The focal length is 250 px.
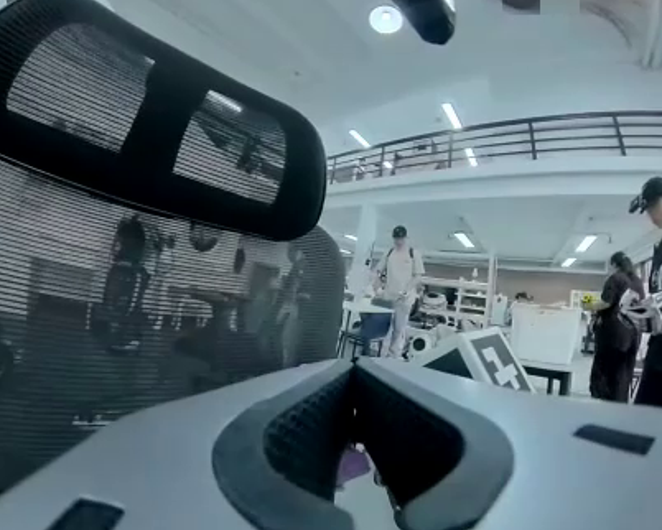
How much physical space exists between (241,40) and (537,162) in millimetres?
6308

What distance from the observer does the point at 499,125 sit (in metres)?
2.787

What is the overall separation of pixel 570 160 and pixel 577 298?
5141 millimetres

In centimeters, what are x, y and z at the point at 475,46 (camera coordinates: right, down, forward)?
(245.4, -376.9, 291.9)

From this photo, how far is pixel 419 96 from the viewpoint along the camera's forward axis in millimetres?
4567

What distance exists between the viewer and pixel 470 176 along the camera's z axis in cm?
278.1

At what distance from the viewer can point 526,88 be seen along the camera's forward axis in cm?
310.4

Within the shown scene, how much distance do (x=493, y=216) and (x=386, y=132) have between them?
4.213 m

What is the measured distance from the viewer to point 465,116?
4.572 m

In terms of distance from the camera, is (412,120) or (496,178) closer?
(496,178)

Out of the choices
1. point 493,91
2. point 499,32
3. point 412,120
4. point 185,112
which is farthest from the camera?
point 412,120

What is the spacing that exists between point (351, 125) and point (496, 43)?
165.44 inches

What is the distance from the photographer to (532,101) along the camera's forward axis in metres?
3.280

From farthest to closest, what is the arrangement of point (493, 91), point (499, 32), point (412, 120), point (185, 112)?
point (412, 120) > point (493, 91) > point (499, 32) > point (185, 112)

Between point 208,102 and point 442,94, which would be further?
point 442,94

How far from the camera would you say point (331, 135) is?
269.97 inches

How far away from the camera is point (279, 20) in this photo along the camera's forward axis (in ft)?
12.083

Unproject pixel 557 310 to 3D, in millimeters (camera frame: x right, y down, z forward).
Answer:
(766, 174, 653)

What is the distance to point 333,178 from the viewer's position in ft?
16.979

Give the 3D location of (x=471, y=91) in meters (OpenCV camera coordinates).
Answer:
(2.823, -3.506, 3.839)

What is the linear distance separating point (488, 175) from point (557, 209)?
1133 millimetres

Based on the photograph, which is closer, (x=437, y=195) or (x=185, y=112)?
(x=185, y=112)

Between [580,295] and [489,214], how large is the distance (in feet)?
15.296
